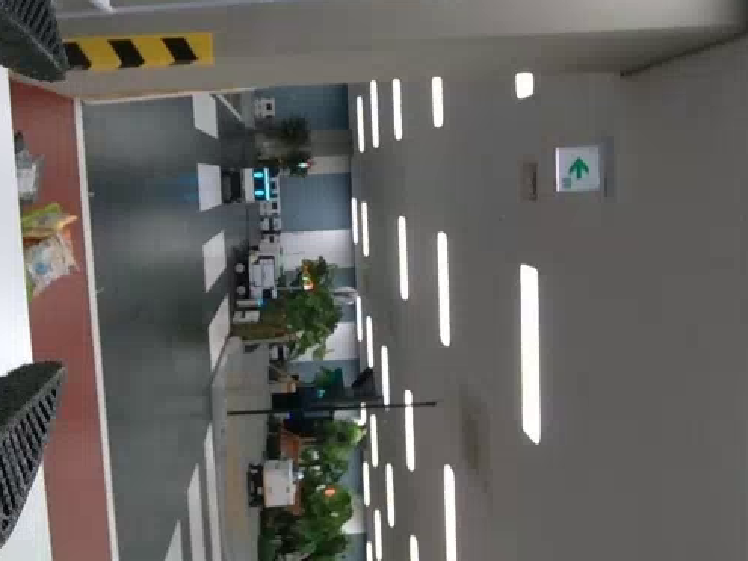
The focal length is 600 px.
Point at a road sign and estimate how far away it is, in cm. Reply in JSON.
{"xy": [578, 164], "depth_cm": 302.1}
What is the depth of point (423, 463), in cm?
810.1
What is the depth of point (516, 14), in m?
2.045
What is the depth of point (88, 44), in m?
2.066
